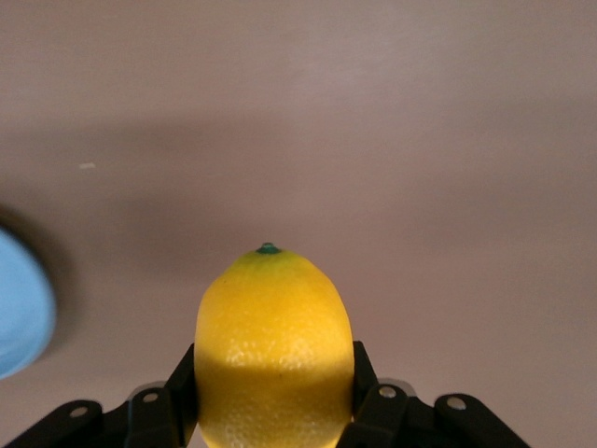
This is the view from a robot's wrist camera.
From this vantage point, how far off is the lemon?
About 11.4 centimetres from the camera.

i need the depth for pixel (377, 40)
31.7 centimetres, roughly.

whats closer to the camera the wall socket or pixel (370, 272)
I don't see any wall socket in this image.

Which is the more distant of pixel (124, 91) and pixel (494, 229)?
It would be pixel (494, 229).

